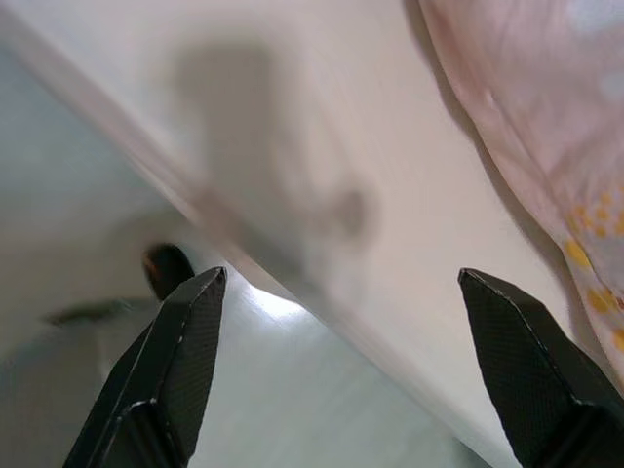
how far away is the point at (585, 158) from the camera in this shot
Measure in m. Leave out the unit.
0.159
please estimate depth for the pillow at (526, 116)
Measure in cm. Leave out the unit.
17.1
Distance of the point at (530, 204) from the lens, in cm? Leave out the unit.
19.8
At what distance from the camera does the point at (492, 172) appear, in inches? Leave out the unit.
8.2
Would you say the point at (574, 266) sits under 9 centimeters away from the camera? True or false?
false
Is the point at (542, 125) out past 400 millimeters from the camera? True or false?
false
